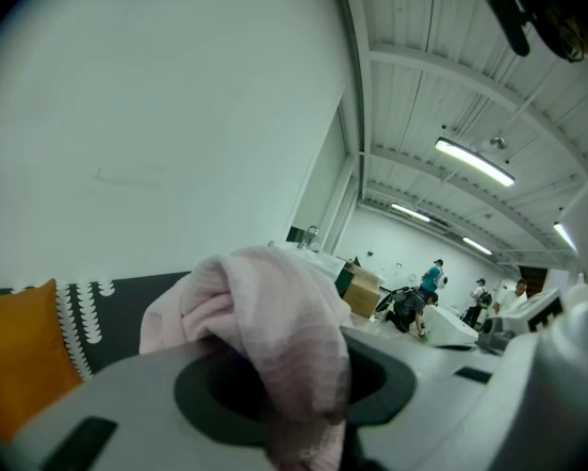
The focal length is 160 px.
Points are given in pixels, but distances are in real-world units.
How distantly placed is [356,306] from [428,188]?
9.324 ft

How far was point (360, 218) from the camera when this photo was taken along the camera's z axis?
4259 mm

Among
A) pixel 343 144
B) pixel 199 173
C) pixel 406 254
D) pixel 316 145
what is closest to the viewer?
pixel 199 173

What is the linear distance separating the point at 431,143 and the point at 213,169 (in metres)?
2.746

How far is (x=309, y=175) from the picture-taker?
4.119ft

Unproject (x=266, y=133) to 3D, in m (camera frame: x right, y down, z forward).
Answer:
(-0.130, -0.486, 0.699)

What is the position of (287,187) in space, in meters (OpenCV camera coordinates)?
(-0.046, -0.319, 1.038)

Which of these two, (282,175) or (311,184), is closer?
(282,175)

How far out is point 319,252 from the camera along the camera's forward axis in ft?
5.884

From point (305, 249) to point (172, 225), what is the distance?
1.227 m

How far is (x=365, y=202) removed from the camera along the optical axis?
4.128 m

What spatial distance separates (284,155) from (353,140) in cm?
188.5

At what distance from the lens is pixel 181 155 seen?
0.418 m

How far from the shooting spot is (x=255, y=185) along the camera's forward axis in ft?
2.538

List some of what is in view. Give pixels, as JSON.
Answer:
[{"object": "cloth", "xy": [275, 327]}]

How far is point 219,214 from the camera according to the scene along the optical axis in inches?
25.43

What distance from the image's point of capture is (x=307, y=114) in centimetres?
90.5

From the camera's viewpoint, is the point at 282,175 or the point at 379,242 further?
the point at 379,242
